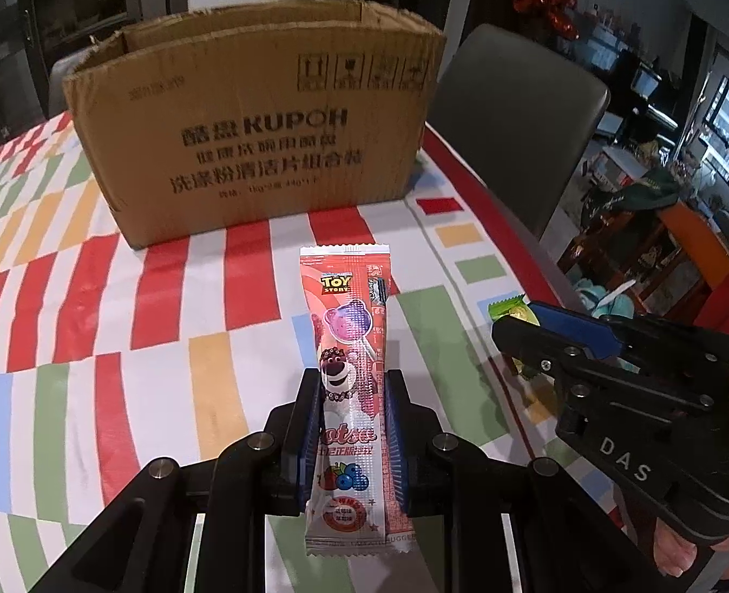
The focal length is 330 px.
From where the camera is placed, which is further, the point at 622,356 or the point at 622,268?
the point at 622,268

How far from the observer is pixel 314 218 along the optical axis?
0.833ft

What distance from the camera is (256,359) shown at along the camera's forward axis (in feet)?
0.61

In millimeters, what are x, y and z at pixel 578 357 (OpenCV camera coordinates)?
(84, 24, 109)

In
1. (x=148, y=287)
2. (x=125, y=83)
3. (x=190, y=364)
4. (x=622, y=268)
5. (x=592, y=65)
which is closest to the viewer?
(x=125, y=83)

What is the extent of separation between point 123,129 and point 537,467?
0.23m

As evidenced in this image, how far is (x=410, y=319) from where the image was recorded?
0.21 meters

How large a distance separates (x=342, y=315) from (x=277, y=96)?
0.434 ft

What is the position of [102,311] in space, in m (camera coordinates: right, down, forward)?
(-0.187, 0.011, 0.183)

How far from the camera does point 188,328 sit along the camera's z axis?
18.9 cm

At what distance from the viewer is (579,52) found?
72.04 inches

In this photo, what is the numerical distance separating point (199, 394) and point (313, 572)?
117 mm

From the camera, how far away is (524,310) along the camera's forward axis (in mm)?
162

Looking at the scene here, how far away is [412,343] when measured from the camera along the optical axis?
0.20m

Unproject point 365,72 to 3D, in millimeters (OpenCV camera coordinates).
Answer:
(2, -131, 164)

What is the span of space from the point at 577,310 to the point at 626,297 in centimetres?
29.1

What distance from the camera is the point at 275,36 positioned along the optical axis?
128 millimetres

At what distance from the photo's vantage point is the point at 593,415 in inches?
3.19

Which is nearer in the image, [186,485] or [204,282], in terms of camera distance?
[186,485]

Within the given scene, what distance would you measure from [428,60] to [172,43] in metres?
0.15

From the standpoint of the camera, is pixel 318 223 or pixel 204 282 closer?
pixel 204 282

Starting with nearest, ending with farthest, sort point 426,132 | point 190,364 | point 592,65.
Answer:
point 190,364 < point 426,132 < point 592,65

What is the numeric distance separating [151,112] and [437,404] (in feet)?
0.77
